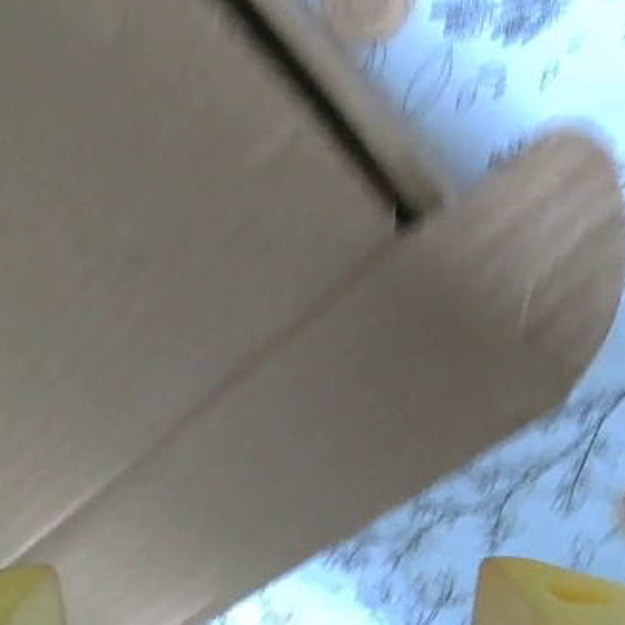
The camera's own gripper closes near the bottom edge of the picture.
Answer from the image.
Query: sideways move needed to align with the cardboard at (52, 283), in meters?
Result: Approximately 0.056 meters left.
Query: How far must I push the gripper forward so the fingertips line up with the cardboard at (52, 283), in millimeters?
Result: Looks like 117 millimeters.
